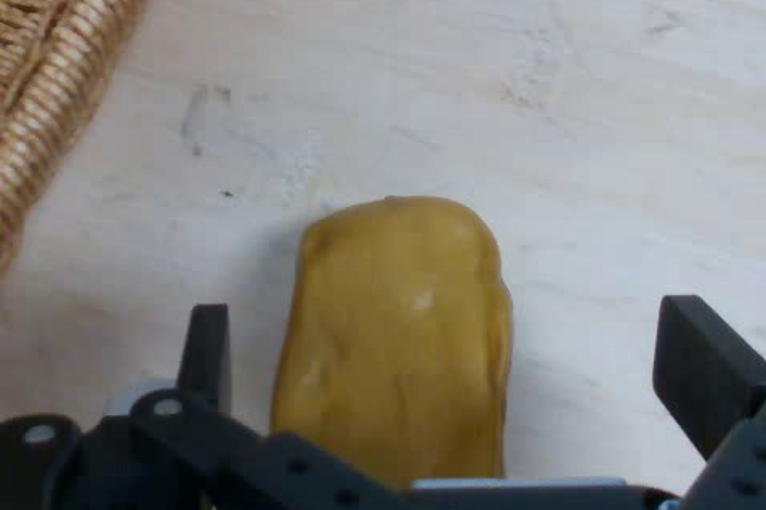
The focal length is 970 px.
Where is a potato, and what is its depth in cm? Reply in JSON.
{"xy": [396, 332], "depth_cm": 20.9}
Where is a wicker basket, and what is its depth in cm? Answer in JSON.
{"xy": [10, 154], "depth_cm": 18.9}
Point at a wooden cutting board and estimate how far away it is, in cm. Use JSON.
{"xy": [540, 28], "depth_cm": 27.7}
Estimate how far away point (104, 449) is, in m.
0.136
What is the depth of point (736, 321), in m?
0.253
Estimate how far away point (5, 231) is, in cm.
19.2
